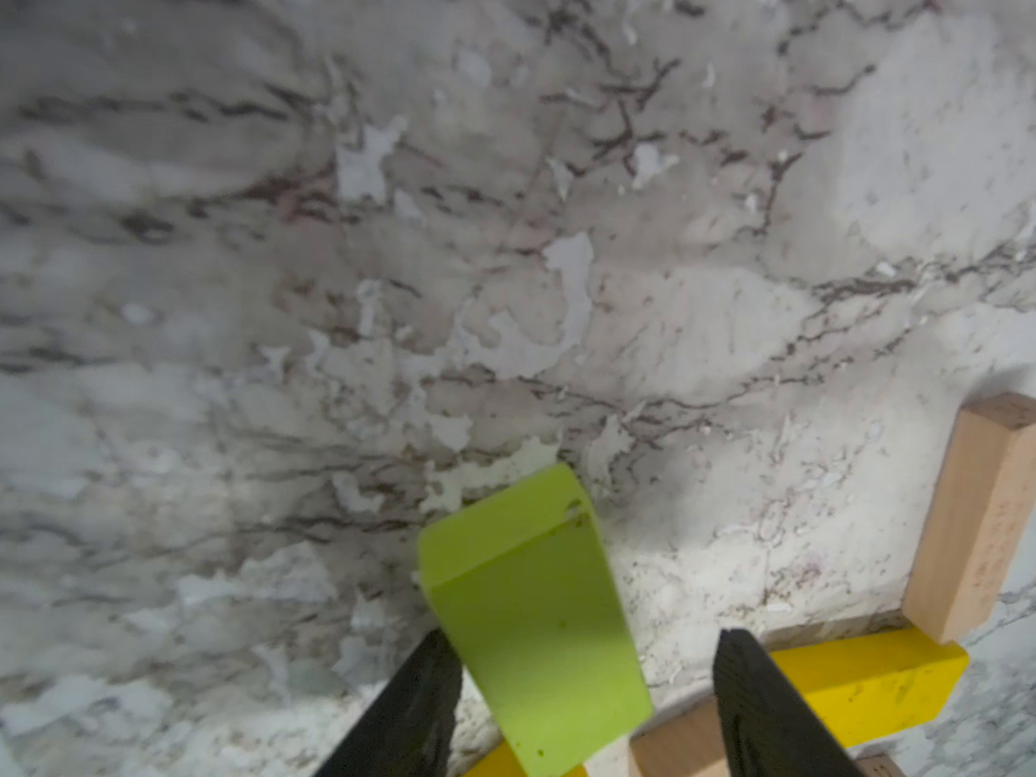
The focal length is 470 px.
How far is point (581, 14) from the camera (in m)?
0.067
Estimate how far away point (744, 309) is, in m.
0.095
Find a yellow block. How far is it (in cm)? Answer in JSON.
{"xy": [874, 684], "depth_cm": 14.4}
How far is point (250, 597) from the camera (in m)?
0.082
